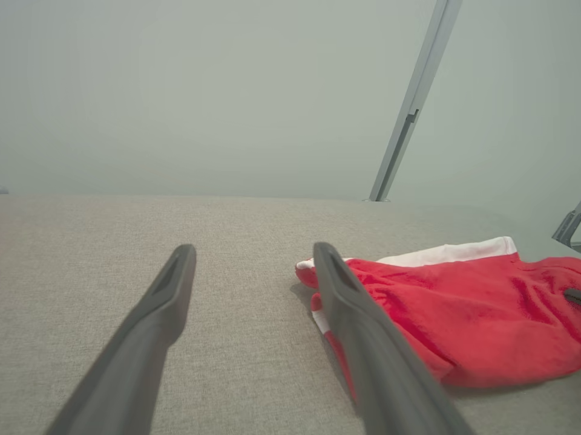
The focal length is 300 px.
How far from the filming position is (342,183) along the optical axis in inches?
33.71

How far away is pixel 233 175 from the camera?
742 millimetres

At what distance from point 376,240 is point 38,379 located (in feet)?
1.175

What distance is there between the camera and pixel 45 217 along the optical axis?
302 millimetres

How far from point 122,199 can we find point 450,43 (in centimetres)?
81.1

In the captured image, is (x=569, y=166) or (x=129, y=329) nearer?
(x=129, y=329)

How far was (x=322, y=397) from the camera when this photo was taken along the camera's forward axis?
19.0 centimetres

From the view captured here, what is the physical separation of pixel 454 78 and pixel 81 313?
92.9 centimetres

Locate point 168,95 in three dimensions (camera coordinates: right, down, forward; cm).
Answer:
(-25.5, -25.8, 60.7)

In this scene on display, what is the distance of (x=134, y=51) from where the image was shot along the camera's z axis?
0.552m

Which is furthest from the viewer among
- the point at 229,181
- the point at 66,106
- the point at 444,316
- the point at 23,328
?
the point at 229,181

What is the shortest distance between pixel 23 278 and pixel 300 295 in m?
0.233

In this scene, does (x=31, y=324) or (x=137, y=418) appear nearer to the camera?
(x=137, y=418)

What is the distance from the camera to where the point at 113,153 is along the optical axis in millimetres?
623

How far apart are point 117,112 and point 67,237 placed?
16.53 inches

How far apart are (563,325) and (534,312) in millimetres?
24

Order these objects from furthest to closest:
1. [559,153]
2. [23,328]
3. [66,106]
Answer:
[559,153] > [66,106] > [23,328]

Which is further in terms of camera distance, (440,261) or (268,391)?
(440,261)

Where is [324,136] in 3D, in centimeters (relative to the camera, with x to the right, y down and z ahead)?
(8.4, -20.4, 76.7)

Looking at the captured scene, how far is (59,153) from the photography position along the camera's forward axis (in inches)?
23.10

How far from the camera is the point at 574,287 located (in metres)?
0.308

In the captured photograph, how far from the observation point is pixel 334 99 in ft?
2.397

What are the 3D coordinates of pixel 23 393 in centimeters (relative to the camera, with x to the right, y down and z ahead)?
(-15.3, 10.1, 14.5)
